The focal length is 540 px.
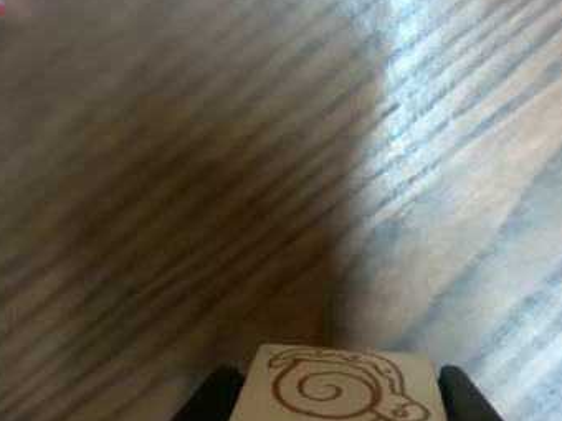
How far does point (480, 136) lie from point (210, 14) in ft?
0.188

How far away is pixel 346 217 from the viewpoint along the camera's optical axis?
11.0cm

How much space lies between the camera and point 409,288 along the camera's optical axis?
0.369 feet

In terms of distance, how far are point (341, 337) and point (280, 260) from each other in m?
0.022

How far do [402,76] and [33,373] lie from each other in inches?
3.92

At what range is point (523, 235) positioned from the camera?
109 mm

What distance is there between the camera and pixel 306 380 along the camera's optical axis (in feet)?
0.274

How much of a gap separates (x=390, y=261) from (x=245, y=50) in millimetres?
52

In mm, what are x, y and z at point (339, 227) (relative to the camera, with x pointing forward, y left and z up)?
(110, -12, -3)

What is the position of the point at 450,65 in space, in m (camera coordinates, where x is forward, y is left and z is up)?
(0.102, -0.033, 0.028)

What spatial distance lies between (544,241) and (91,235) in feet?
0.308

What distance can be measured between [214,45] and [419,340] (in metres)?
0.075

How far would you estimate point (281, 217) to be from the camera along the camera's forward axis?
110 millimetres

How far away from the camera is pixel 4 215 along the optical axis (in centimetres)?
11.2

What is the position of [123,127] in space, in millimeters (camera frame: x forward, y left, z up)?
(107, 30, 16)

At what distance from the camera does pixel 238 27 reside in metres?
0.102

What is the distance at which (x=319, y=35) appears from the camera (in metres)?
0.102

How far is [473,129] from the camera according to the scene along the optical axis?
104mm
